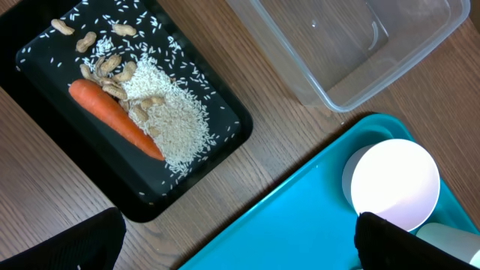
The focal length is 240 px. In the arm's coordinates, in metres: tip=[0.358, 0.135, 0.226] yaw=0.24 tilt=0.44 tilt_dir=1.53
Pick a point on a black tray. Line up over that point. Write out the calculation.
Black tray: at (87, 141)
Going straight down, the gripper lands at: (217, 155)
Error right in the image ≈ -0.163 m
Error up in the image ≈ 0.018 m
Image right, in the arm's axes = (cos(yaw), sin(yaw)) = (cos(0.24), sin(0.24)) = (0.971, 0.238)
Image up, in the arm's axes = (-sin(yaw), cos(yaw)) = (-0.238, 0.971)
Move = error right × image right + error up × image up = -0.163 × (0.971, 0.238) + 0.018 × (-0.238, 0.971) = (-0.163, -0.021) m
New position = tip + move = (0.358, 0.135) + (-0.163, -0.021) = (0.195, 0.114) m
Distance to move = √((-0.163)² + (-0.021)²) = 0.164 m
Lined up already (within 0.02 m)? 0.164 ≥ 0.02, so no
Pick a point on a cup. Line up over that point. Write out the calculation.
Cup: at (391, 176)
Going straight down, the gripper lands at: (217, 155)
Error right in the image ≈ 0.237 m
Error up in the image ≈ -0.029 m
Image right, in the arm's axes = (cos(yaw), sin(yaw)) = (cos(0.24), sin(0.24)) = (0.971, 0.238)
Image up, in the arm's axes = (-sin(yaw), cos(yaw)) = (-0.238, 0.971)
Move = error right × image right + error up × image up = 0.237 × (0.971, 0.238) + (-0.029) × (-0.238, 0.971) = (0.237, 0.028) m
New position = tip + move = (0.358, 0.135) + (0.237, 0.028) = (0.595, 0.163) m
Distance to move = √(0.237² + 0.028²) = 0.239 m
Lined up already (within 0.02 m)? 0.239 ≥ 0.02, so no
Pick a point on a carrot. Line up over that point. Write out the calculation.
Carrot: at (94, 100)
Going straight down, the gripper lands at: (217, 155)
Error right in the image ≈ -0.143 m
Error up in the image ≈ 0.067 m
Image right, in the arm's axes = (cos(yaw), sin(yaw)) = (cos(0.24), sin(0.24)) = (0.971, 0.238)
Image up, in the arm's axes = (-sin(yaw), cos(yaw)) = (-0.238, 0.971)
Move = error right × image right + error up × image up = -0.143 × (0.971, 0.238) + 0.067 × (-0.238, 0.971) = (-0.155, 0.031) m
New position = tip + move = (0.358, 0.135) + (-0.155, 0.031) = (0.203, 0.166) m
Distance to move = √((-0.155)² + 0.031²) = 0.158 m
Lined up already (within 0.02 m)? 0.158 ≥ 0.02, so no
